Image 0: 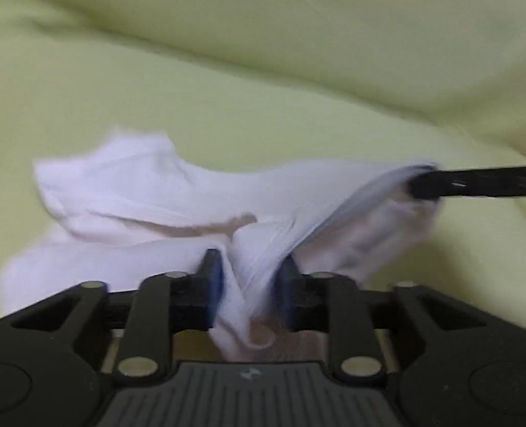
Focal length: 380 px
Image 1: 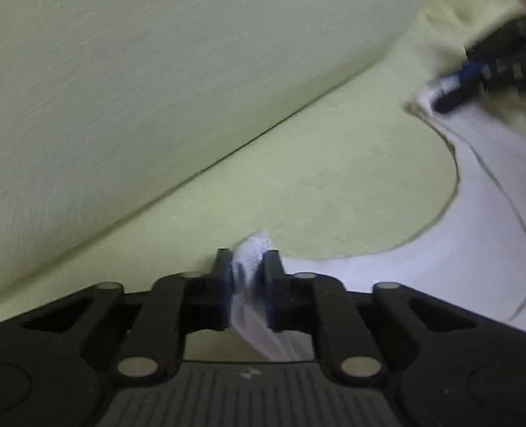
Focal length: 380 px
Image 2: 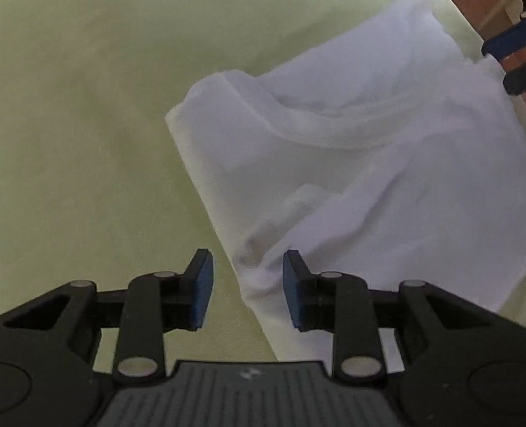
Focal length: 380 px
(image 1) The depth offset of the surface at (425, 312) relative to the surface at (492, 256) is -10.4 cm.
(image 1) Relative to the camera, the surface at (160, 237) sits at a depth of 19.1 cm.
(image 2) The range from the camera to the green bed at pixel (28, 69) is 20.2 cm.
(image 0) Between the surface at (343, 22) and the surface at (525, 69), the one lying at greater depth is the surface at (525, 69).
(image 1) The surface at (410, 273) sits 18.5 cm from the camera.
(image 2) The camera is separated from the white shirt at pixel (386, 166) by 20.2 cm.
